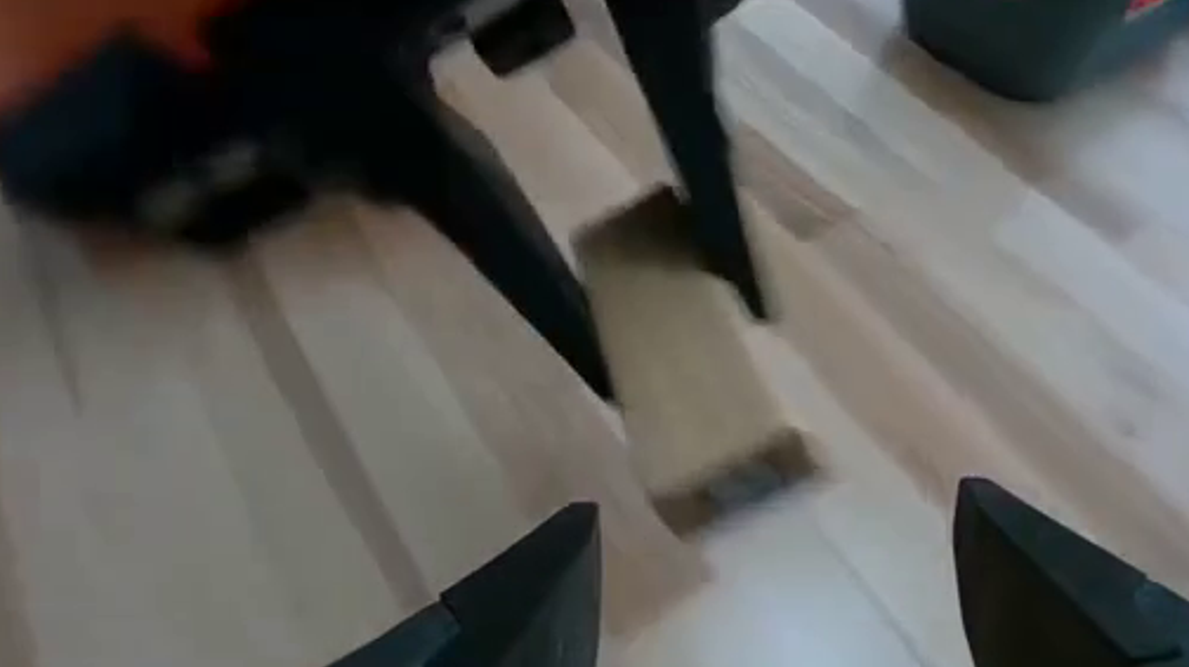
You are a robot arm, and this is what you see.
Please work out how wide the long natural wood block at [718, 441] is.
approximately 0.9 in
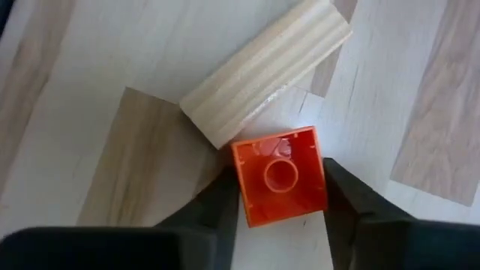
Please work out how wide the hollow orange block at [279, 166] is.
approximately 1.2 in
